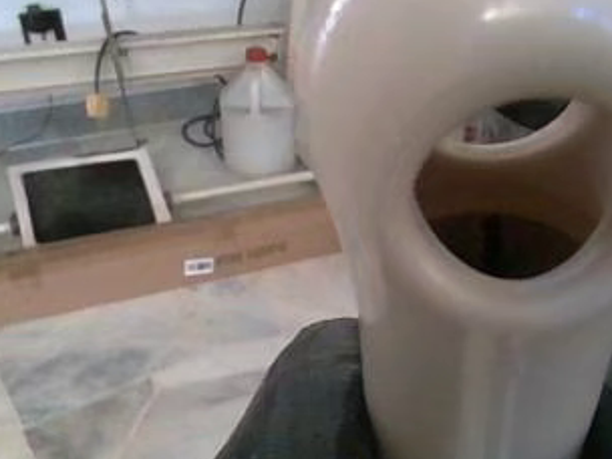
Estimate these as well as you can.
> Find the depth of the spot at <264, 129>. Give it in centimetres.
158.2 centimetres
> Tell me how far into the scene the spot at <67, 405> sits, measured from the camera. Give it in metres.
1.172 metres
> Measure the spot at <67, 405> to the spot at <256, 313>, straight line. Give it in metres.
0.317 metres
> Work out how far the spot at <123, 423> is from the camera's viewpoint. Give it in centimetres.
113.8 centimetres
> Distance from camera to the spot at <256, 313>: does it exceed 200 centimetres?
No
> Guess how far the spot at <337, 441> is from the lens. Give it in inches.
2.7 inches
